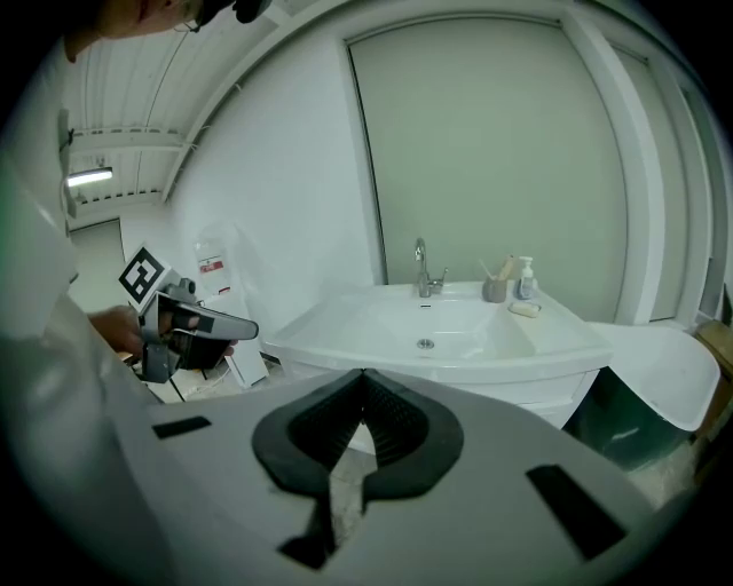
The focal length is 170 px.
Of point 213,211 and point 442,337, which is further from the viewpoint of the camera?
point 213,211

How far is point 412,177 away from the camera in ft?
2.60

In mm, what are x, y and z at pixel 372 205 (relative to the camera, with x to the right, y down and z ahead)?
(40, -445, 880)

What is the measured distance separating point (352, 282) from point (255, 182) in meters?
1.01

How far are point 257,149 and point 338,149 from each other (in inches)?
28.36

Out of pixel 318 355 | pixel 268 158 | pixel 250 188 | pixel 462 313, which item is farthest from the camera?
pixel 250 188

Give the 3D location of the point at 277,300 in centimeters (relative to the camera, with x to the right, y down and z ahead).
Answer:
(-67.7, 9.9, 125.0)

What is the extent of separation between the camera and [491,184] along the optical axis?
0.66m

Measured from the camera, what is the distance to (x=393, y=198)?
0.86 metres

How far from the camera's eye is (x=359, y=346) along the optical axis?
640mm

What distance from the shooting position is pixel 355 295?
0.90m

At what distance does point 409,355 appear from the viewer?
61.1 cm

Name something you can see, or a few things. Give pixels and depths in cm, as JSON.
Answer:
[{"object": "sink", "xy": [448, 333], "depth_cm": 65.5}, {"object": "soap bottle", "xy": [526, 279], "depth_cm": 52.8}]

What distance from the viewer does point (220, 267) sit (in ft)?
3.75

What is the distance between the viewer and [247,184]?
1036mm

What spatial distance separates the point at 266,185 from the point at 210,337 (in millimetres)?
1203

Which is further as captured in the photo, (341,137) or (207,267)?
(207,267)

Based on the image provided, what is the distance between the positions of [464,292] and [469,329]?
16.6 centimetres
